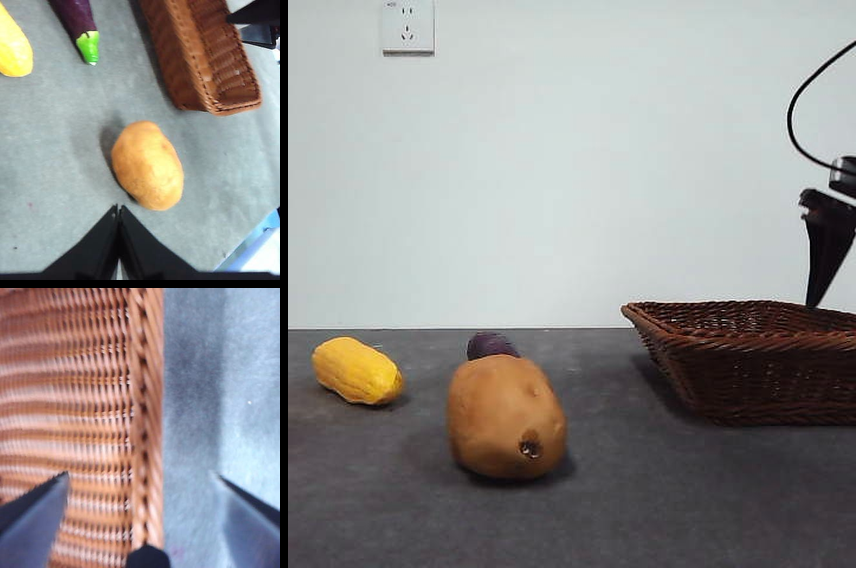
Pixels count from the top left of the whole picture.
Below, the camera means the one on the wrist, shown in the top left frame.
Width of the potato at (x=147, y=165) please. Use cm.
~6.4 cm

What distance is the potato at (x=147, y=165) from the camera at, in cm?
~26.6 cm

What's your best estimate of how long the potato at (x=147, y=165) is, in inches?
~3.6 in

